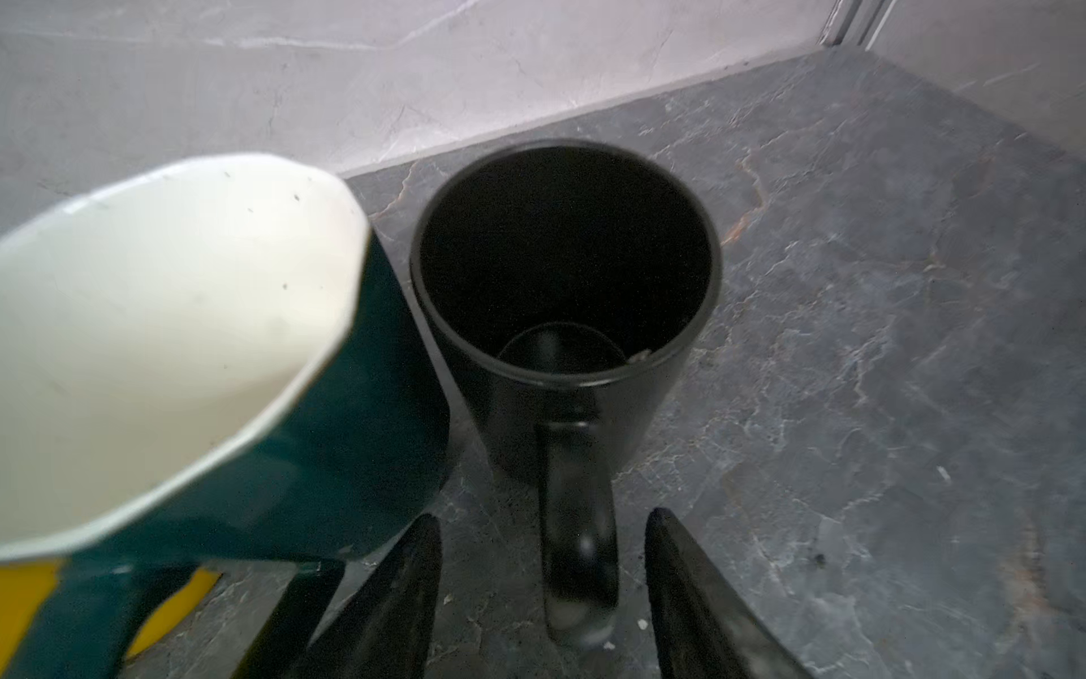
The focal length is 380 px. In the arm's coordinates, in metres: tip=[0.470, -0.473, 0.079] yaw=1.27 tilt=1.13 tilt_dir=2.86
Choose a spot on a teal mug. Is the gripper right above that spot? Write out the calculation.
Teal mug: at (352, 440)
Spot straight below the gripper: (540, 541)
Offset right in the picture ≈ -0.038 m
Offset up in the picture ≈ 0.013 m
Picture right, in the arm's axes = (cos(yaw), sin(yaw)) = (cos(1.27), sin(1.27)) = (0.296, 0.955)
Picture up, in the arm's axes = (-sin(yaw), cos(yaw)) = (-0.955, 0.296)
Move = offset right × picture right + offset up × picture up = -0.038 × (0.296, 0.955) + 0.013 × (-0.955, 0.296) = (-0.024, -0.032) m
Goal = tip + move = (0.470, -0.473) + (-0.024, -0.032) = (0.446, -0.505) m
Length of the move = √((-0.024)² + (-0.032)²) = 0.040 m
Lined up (within 0.02 m)? 0.040 ≥ 0.02, so no
